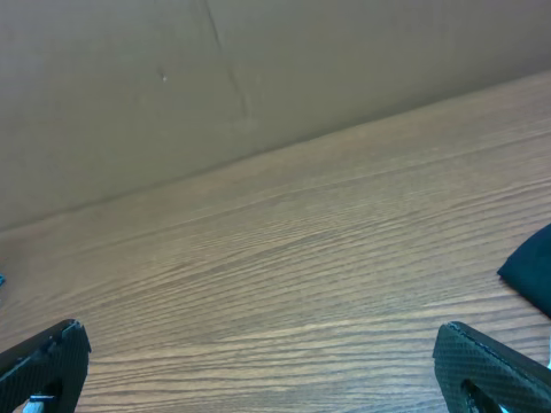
In the approach direction, what's the distance between the fingertips and the black garment seen at [530, 271]? Round it. Write numbers in words.
Fifteen centimetres.

If I wanted my jaws lined up with the black garment seen at [530, 271], how far would I slide sideways? Round it. Write numbers in words.
Nineteen centimetres right.

